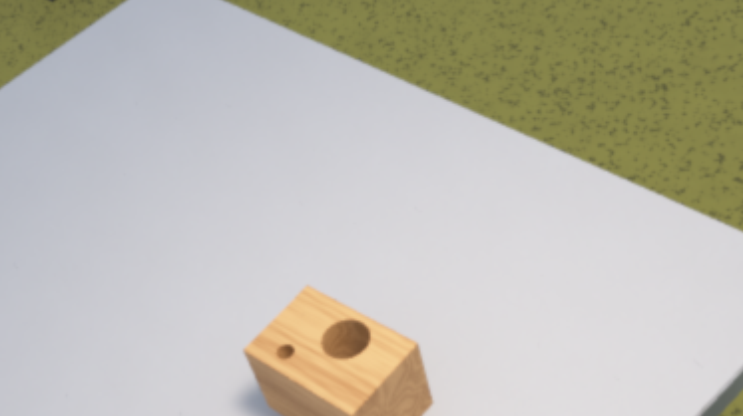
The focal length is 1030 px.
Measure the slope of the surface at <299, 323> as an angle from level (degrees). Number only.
0
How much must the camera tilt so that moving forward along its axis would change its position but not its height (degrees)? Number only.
43
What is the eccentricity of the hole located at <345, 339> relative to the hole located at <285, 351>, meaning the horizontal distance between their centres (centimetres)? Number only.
4.3
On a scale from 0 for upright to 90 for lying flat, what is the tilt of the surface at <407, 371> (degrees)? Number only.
1
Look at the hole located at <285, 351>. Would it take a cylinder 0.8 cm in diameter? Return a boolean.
True
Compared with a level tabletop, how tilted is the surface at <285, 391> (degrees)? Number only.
90
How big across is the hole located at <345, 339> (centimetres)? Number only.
3.5
